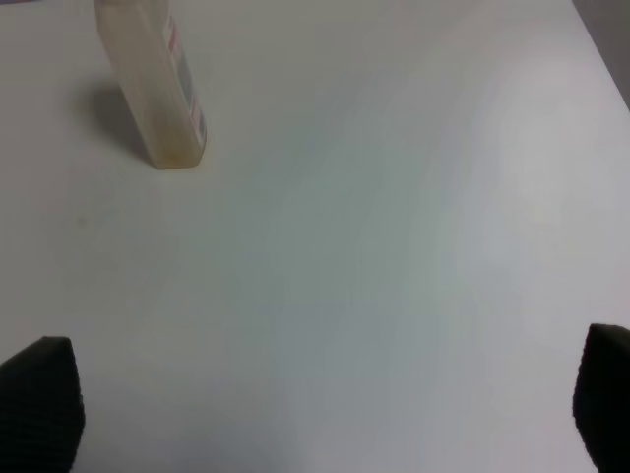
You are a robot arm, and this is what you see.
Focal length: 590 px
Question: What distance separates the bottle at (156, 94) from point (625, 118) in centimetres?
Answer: Just about 40.4 centimeters.

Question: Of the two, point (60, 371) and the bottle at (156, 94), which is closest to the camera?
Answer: Point (60, 371) is nearer.

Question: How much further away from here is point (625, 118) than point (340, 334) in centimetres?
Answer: Something like 11.8 centimeters.

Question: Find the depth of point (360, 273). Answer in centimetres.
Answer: Roughly 44.4 centimeters from the viewpoint.

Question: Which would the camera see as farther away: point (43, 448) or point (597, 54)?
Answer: I think point (597, 54).

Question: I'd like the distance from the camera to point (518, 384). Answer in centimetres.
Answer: I'd say 38.6 centimeters.

